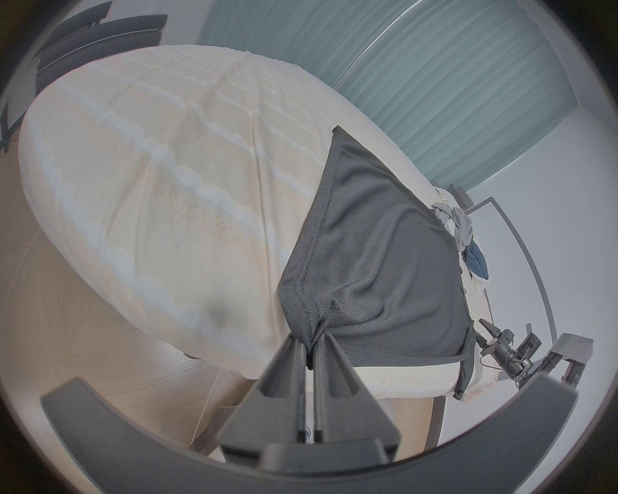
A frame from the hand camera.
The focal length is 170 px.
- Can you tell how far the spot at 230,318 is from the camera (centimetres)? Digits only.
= 8.8
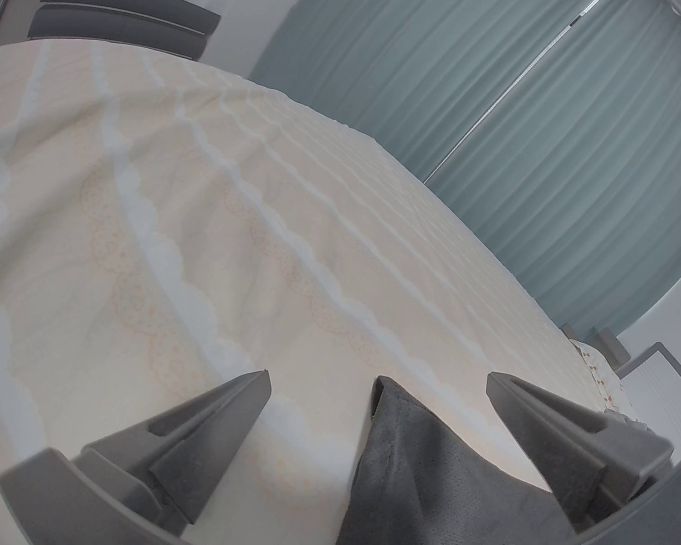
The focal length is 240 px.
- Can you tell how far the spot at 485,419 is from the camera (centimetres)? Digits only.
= 13.7
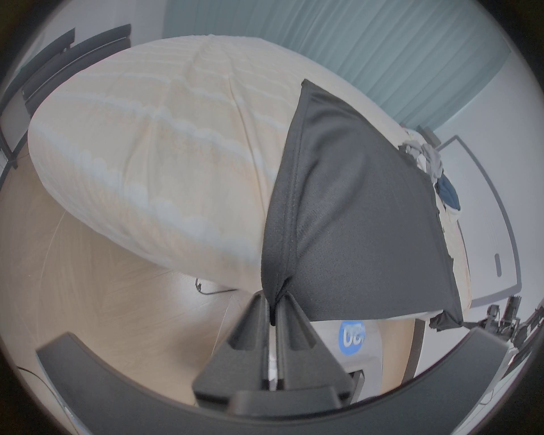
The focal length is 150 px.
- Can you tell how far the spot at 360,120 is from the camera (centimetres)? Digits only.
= 26.9
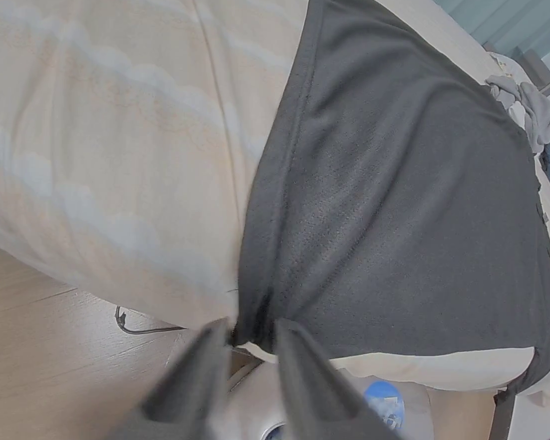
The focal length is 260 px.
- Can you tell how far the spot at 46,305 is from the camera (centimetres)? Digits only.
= 36.3
